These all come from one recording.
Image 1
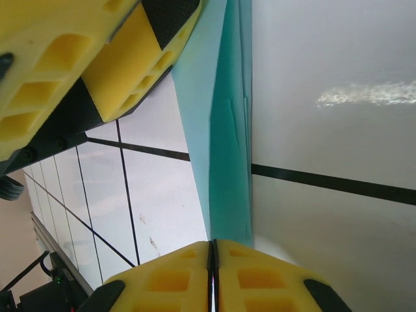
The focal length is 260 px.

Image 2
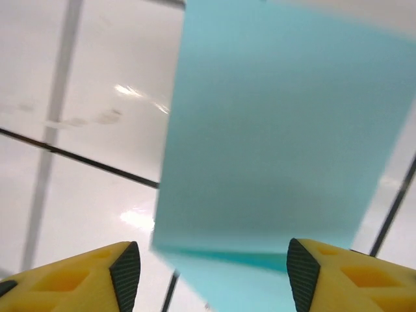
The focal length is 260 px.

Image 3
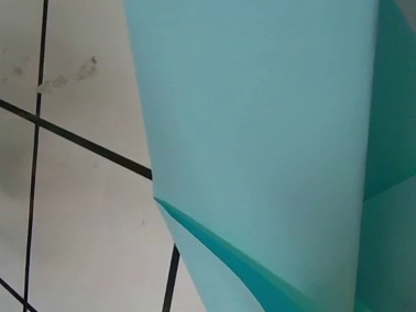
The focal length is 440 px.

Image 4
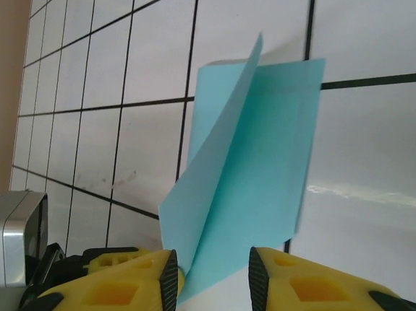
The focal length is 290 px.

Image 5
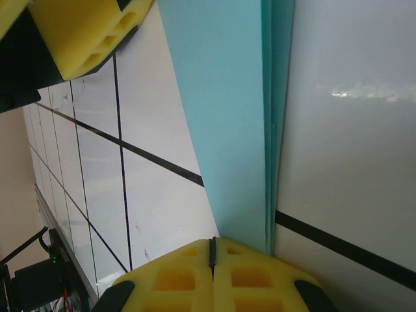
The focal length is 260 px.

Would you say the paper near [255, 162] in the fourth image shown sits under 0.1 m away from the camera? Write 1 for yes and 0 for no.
0

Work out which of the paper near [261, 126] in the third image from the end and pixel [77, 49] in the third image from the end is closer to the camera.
The paper near [261, 126] in the third image from the end

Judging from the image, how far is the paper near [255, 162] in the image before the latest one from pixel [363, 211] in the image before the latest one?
About 0.068 m

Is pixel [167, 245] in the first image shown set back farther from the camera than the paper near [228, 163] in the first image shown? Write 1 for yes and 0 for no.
1

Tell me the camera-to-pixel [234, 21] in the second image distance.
About 0.133 m

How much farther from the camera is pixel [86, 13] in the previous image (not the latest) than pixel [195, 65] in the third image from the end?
0.261 m

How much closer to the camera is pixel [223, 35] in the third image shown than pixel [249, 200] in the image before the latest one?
0.067 m

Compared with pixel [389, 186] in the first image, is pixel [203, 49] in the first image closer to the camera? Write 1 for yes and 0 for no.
0

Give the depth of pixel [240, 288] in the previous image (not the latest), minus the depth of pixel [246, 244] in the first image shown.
0.075 m

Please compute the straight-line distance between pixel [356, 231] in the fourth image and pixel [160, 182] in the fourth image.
About 0.157 m

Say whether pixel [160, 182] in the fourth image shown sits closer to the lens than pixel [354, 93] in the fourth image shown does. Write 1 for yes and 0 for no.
0

